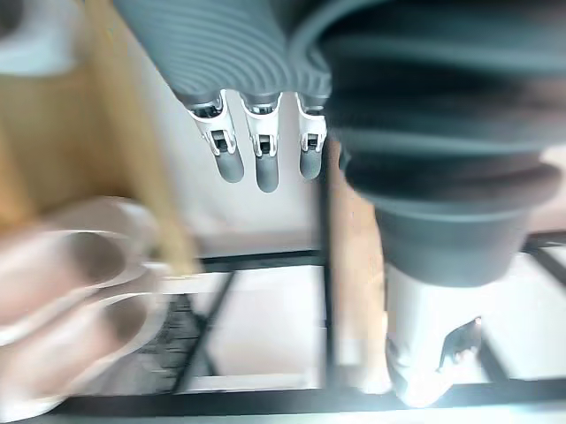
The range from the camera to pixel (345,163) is 0.072m.
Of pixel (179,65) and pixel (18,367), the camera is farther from pixel (18,367).
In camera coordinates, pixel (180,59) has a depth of 0.065m.
